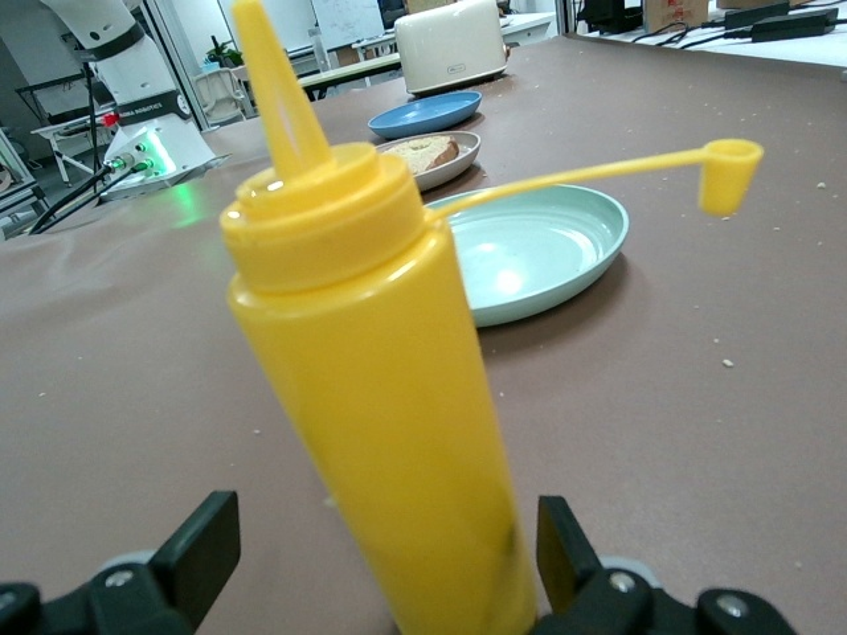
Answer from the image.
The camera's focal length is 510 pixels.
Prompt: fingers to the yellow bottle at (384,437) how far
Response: 7.1 centimetres

